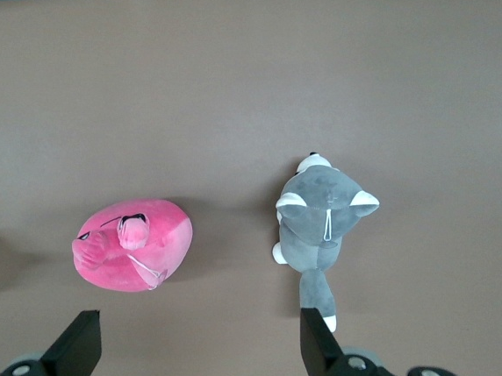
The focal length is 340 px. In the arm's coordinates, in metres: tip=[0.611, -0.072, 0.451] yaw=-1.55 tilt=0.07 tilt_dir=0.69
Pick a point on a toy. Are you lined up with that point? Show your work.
Toy: at (130, 246)
Where the gripper would land: (226, 209)
Offset right in the picture ≈ -0.121 m
Offset up in the picture ≈ -0.027 m
Picture right, in the arm's axes = (cos(yaw), sin(yaw)) = (cos(-1.55), sin(-1.55)) = (0.021, -1.000)
Picture up, in the arm's axes = (-sin(yaw), cos(yaw)) = (1.000, 0.021)
Move = offset right * picture right + offset up * picture up = -0.121 * (0.021, -1.000) + (-0.027) * (1.000, 0.021) = (-0.030, 0.120) m
Goal = tip + move = (0.611, -0.072) + (-0.030, 0.120) = (0.581, 0.048) m
Length of the move = sqrt((-0.030)^2 + 0.120^2) = 0.124 m
Lined up (within 0.02 m)? 0.124 >= 0.02, so no
